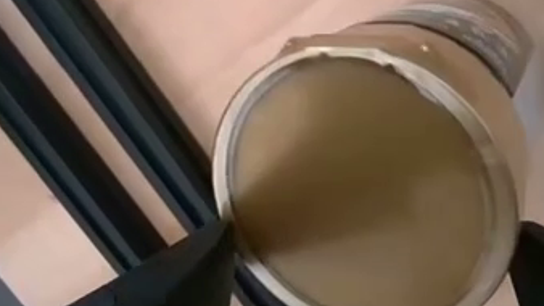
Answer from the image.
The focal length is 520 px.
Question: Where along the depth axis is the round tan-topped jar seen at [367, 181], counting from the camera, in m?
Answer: Roughly 0.092 metres from the viewpoint.

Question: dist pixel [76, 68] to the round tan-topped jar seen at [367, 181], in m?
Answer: Straight line: 0.174 metres.

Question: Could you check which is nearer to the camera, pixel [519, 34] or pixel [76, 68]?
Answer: Looks like pixel [519, 34].

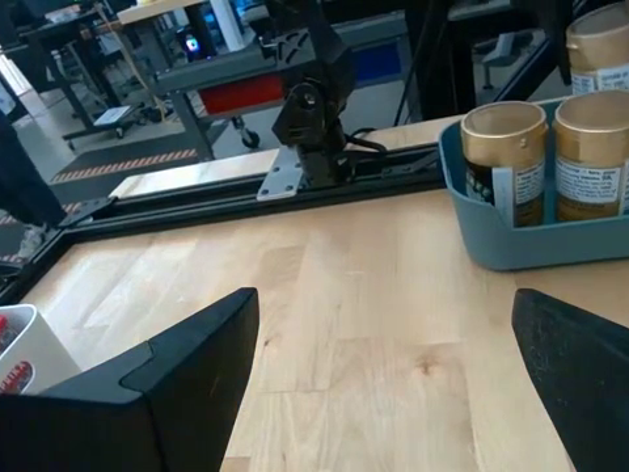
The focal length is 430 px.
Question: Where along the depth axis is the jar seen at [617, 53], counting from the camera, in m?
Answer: Roughly 0.268 metres from the viewpoint.

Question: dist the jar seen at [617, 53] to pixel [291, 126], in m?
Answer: Straight line: 0.280 metres.

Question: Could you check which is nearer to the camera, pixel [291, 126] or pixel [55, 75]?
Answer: Looks like pixel [291, 126].

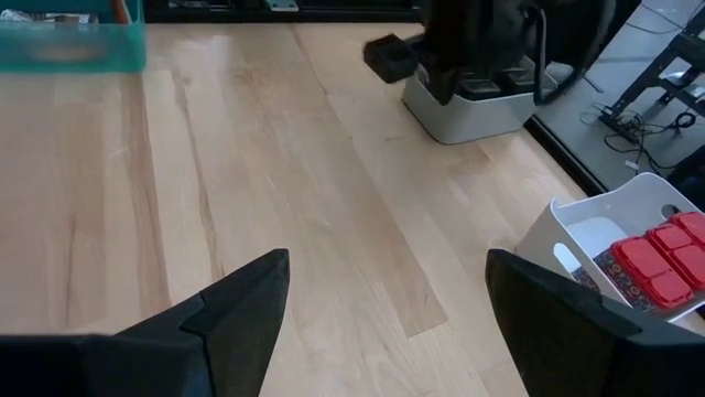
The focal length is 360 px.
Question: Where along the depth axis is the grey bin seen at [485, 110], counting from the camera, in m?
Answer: Roughly 0.470 metres from the viewpoint.

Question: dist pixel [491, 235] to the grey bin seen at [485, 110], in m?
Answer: Straight line: 0.167 metres.

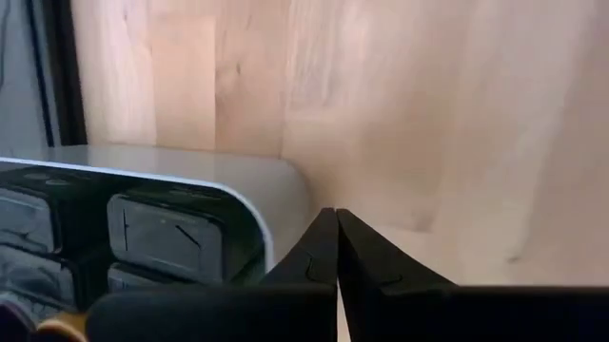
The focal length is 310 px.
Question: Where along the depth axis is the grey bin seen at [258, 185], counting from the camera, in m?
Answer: Roughly 0.124 metres from the viewpoint.

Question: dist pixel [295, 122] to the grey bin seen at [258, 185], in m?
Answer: Straight line: 0.067 metres.

